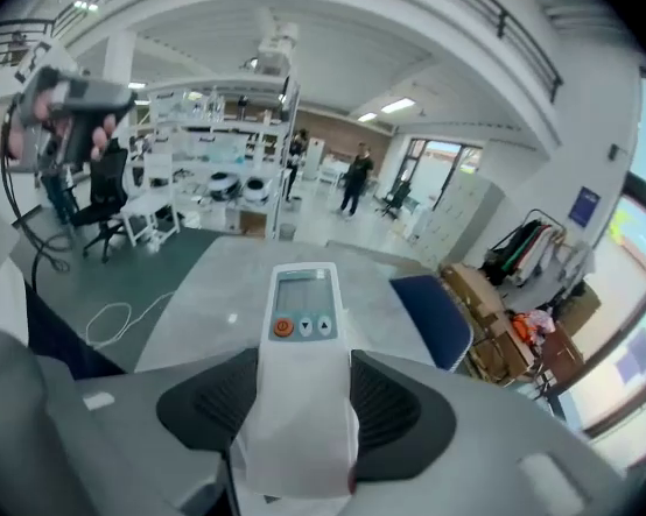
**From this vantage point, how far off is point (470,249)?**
Roughly 2.57 m.

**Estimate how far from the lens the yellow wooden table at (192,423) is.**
I can't spot any yellow wooden table.

